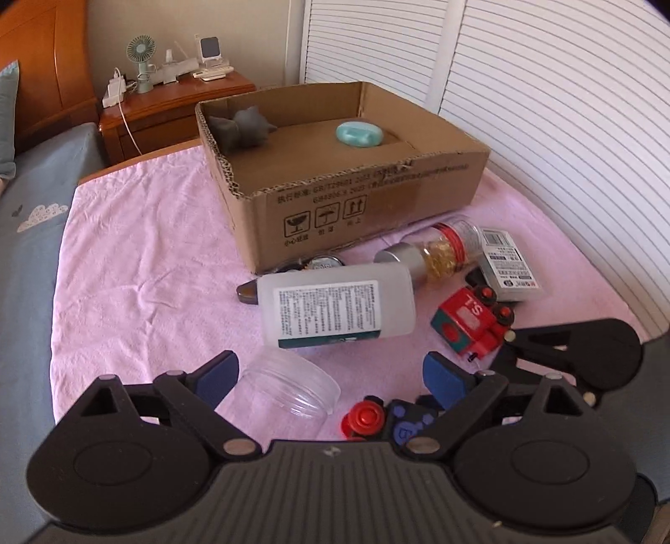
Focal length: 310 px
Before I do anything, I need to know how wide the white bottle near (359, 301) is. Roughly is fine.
4cm.
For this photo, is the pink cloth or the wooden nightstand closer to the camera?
The pink cloth.
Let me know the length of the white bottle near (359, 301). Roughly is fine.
8cm.
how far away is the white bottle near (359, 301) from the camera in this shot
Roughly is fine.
16cm.
